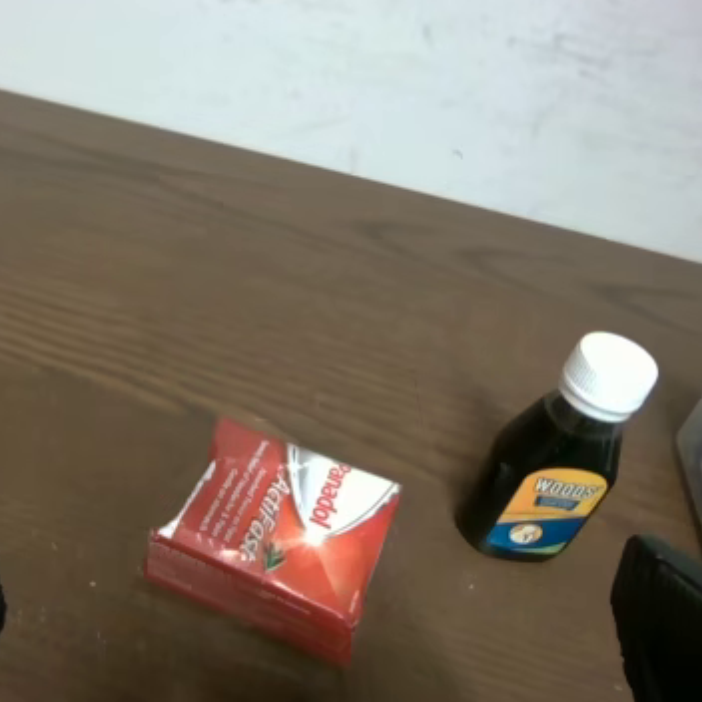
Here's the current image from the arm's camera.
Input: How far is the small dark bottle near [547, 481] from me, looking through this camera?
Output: 26.2 centimeters
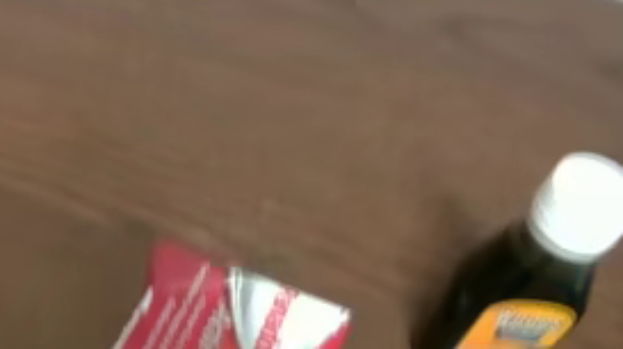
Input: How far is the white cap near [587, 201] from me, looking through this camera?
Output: 24.0 centimeters
